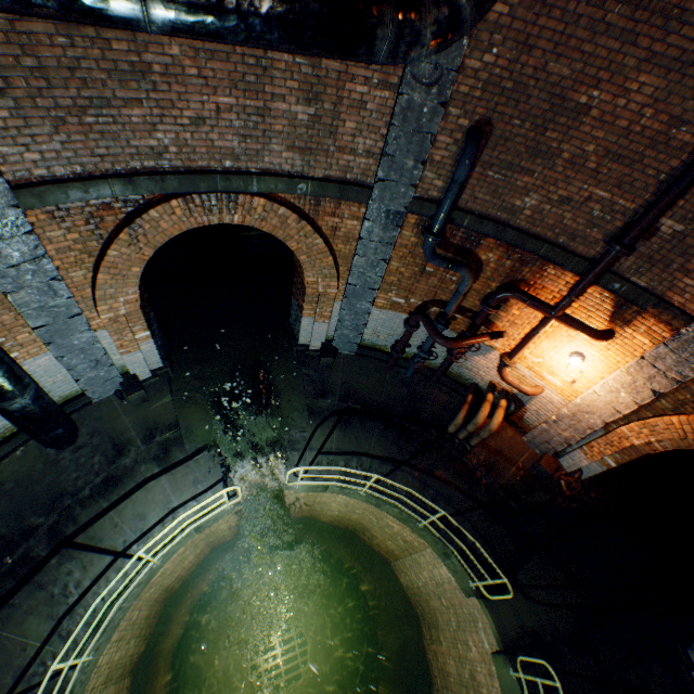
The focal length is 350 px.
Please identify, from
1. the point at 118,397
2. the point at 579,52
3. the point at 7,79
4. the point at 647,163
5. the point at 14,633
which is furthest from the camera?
the point at 118,397

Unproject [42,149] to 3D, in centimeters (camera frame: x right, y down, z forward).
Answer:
(-358, -233, 409)

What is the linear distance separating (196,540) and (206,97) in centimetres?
930

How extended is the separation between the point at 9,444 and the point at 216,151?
252 inches

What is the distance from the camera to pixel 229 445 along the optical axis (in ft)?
26.0

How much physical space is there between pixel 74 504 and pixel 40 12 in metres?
7.30

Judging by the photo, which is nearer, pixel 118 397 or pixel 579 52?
pixel 579 52

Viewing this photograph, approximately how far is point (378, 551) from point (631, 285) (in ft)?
33.7

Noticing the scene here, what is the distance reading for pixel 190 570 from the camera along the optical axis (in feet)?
32.8

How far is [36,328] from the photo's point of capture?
536cm

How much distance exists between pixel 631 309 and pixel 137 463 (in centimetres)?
968

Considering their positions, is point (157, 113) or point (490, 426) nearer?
point (157, 113)

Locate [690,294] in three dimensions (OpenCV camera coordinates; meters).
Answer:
(5.21, -0.80, 5.27)

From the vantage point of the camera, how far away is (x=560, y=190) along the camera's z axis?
5.32 m

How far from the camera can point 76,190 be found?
4484 millimetres

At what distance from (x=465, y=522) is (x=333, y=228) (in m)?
6.86

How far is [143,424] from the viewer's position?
7465 mm

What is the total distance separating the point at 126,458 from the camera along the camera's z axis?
709 cm

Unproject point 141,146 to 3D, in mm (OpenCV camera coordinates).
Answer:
(-2713, -2642, 4582)

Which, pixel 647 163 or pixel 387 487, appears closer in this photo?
pixel 647 163

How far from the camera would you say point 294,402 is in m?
8.68

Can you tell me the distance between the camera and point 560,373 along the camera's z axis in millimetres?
7340

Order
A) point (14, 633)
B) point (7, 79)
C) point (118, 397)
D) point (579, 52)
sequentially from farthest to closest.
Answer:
point (118, 397) > point (14, 633) > point (579, 52) > point (7, 79)
